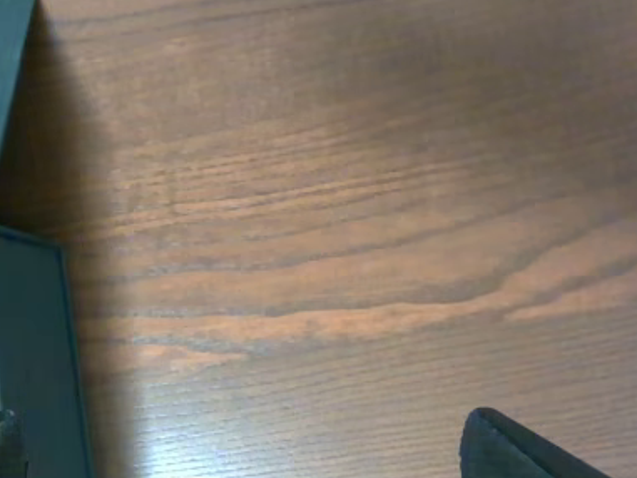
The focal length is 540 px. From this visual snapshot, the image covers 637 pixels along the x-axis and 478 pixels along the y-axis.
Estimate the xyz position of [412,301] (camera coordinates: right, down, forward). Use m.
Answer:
(0.048, 0.034, 0.300)

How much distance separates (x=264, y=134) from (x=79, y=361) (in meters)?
0.165

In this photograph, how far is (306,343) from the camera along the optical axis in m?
0.294

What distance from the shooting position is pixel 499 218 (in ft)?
1.013

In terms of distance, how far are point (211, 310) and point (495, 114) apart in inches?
7.47

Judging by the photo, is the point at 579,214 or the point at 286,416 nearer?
the point at 286,416

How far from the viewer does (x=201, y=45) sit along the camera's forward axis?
0.315m

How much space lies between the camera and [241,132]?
1.013 ft

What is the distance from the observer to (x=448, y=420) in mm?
293

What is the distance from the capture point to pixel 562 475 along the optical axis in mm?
72

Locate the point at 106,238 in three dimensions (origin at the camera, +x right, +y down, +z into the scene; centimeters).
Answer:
(-12.1, -0.1, 29.6)

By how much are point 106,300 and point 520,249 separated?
22.7 cm

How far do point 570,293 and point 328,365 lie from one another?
0.433ft

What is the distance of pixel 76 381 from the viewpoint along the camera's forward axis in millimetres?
277

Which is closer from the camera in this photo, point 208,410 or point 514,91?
point 208,410

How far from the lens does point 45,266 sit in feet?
0.880

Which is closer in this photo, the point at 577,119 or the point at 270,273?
the point at 270,273

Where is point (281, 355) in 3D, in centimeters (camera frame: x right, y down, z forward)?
(-2.1, 6.3, 29.3)

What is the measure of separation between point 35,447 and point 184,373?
0.086 m

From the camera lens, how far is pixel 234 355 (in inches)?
11.47

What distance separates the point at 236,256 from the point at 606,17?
0.797 feet
